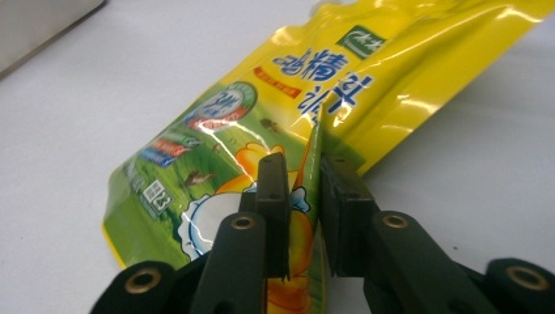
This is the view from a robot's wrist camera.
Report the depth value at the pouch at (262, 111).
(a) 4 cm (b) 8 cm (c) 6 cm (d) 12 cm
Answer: d
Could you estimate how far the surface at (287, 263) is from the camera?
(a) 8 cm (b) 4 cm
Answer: a
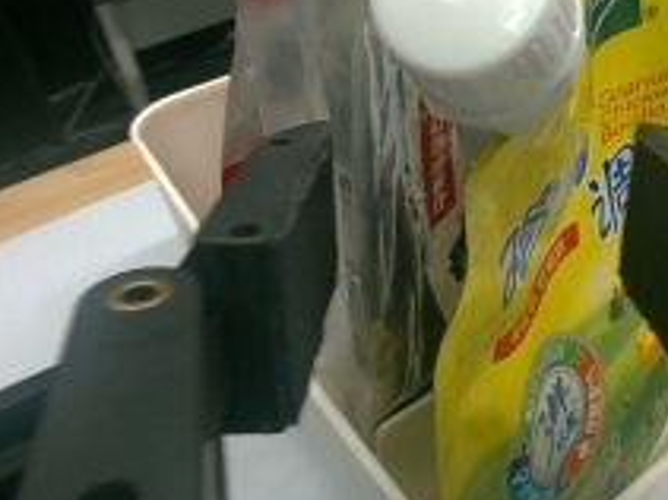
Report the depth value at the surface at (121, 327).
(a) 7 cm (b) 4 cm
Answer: a
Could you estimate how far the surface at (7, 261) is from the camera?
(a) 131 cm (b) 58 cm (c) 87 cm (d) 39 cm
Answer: d
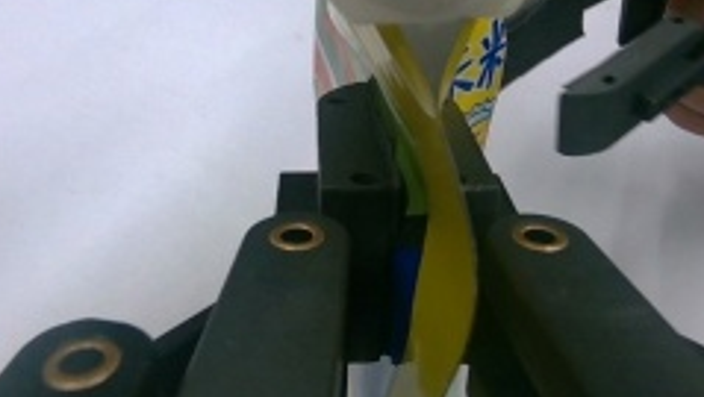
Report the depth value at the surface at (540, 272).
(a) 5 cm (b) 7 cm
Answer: b
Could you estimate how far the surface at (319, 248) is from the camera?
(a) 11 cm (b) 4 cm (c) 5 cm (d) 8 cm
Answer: d
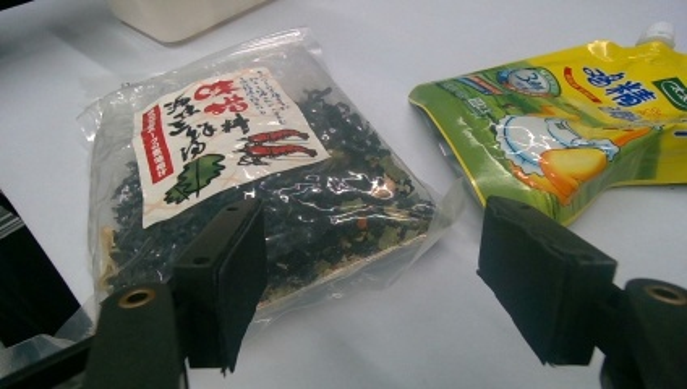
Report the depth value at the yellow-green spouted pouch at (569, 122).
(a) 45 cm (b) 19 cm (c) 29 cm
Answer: b
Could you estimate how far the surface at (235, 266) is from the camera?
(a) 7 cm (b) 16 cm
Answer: a
